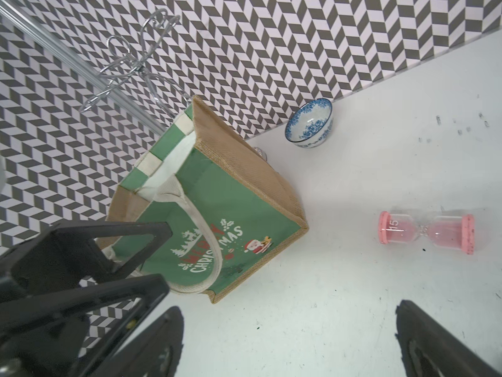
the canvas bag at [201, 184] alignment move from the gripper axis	left: 0.101 metres, down: 0.023 metres
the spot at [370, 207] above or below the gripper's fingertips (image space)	above
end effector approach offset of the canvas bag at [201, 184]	0.190 metres
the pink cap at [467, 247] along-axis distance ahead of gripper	0.122 metres
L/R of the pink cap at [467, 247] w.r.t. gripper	right
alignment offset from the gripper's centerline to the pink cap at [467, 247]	right: 0.208 metres, down: 0.061 metres
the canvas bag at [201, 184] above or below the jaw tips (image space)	above
